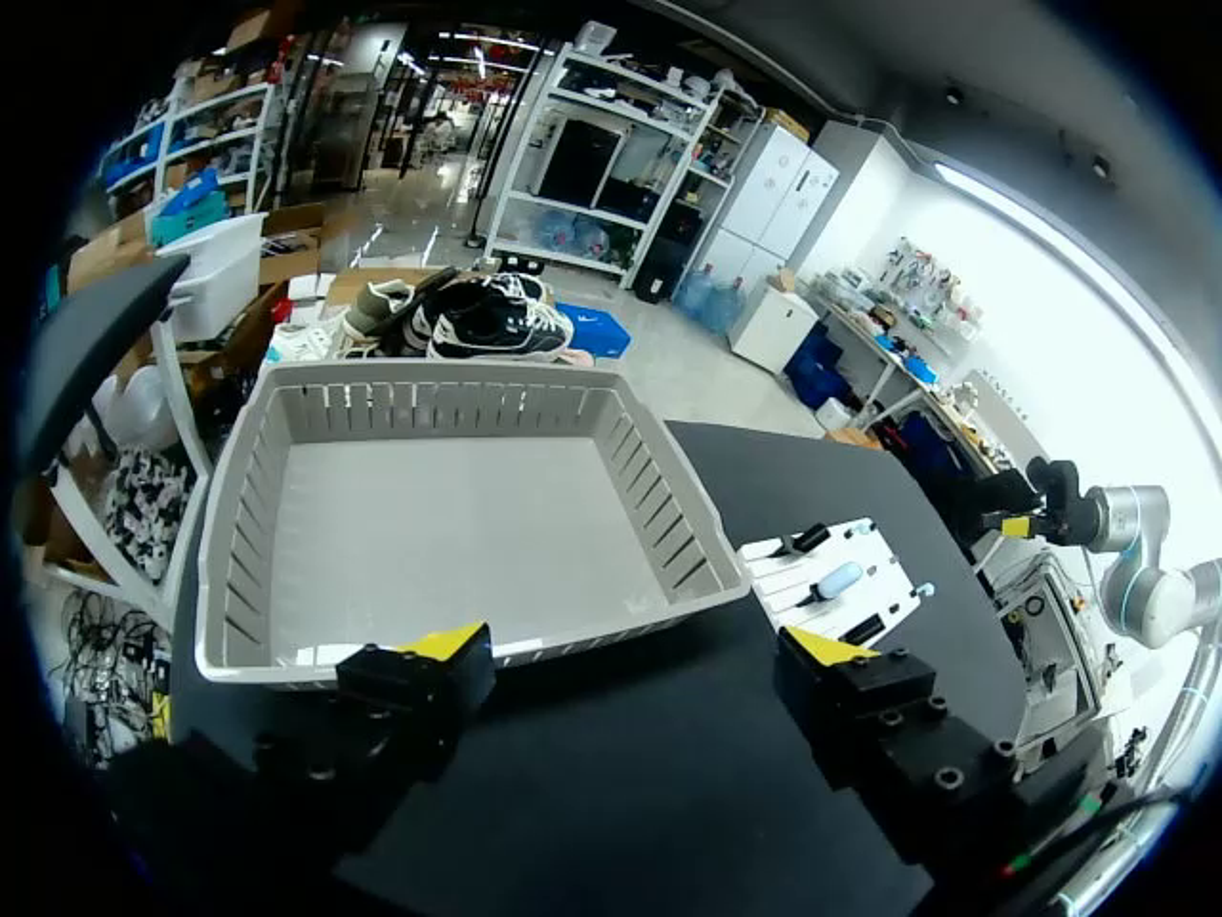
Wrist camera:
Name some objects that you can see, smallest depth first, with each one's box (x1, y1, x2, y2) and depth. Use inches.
gray plastic bin: [197, 359, 748, 686]; 10.2 in
white plastic board: [737, 518, 932, 646]; 17.4 in
black sneaker: [403, 273, 548, 352]; 21.8 in
black sneaker: [428, 288, 573, 361]; 22.2 in
blue box: [558, 302, 632, 357]; 54.4 in
cardboard box: [825, 428, 882, 449]; 93.1 in
white refrigerator: [691, 124, 838, 296]; 98.4 in
white plastic container: [815, 397, 852, 432]; 104.3 in
white cabinet: [727, 285, 817, 374]; 106.4 in

